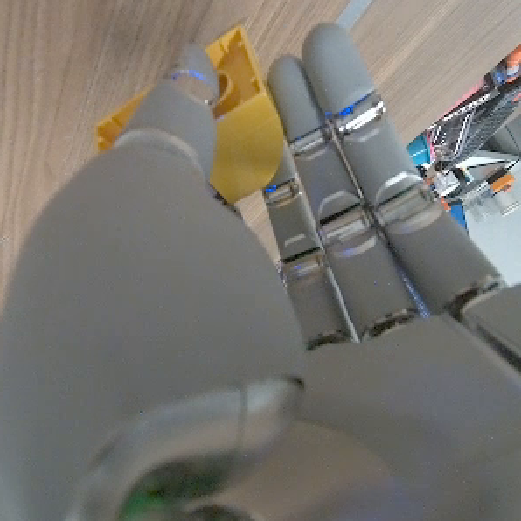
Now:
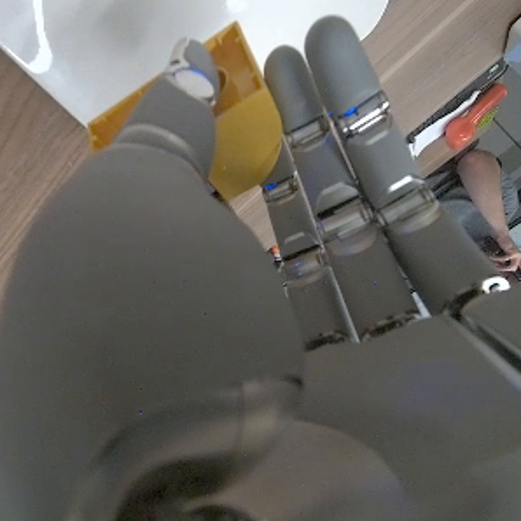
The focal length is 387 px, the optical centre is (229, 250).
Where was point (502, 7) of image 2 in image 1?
out of view
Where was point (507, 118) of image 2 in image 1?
out of view
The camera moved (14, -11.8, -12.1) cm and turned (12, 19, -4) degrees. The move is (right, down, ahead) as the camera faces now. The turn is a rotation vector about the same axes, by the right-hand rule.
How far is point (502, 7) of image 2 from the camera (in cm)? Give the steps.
Same point in image 1: out of view, so can't triangulate
Estimated depth ~ 38.7 cm
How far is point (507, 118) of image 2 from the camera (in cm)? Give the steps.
Same point in image 1: out of view, so can't triangulate
Estimated depth ~ 194.1 cm
